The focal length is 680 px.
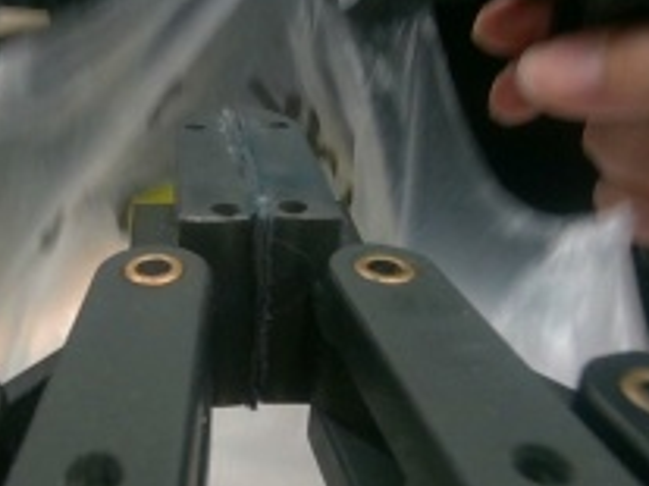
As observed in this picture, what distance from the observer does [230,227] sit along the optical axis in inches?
3.35

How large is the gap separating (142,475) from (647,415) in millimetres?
42

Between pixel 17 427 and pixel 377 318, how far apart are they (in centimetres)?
3.7

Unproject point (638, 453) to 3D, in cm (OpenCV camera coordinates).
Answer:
(2.5, 1.7, 6.1)

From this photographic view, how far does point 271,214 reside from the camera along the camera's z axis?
86mm

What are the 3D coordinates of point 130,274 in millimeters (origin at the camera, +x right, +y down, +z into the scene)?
(-22, 4, 74)

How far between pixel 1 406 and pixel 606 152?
18.7 centimetres

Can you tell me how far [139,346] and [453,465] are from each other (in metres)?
0.029

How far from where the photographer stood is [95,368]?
6.0cm

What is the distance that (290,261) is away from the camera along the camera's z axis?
8.8cm

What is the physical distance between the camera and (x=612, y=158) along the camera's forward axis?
0.205 metres

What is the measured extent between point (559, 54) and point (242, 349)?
132 mm

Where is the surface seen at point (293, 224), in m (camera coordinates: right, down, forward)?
(-0.004, -0.002, 0.086)

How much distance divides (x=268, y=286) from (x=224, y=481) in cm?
30.0

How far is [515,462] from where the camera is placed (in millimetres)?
58

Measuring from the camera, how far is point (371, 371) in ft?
0.228

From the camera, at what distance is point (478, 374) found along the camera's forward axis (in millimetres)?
65

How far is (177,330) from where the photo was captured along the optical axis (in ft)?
0.216
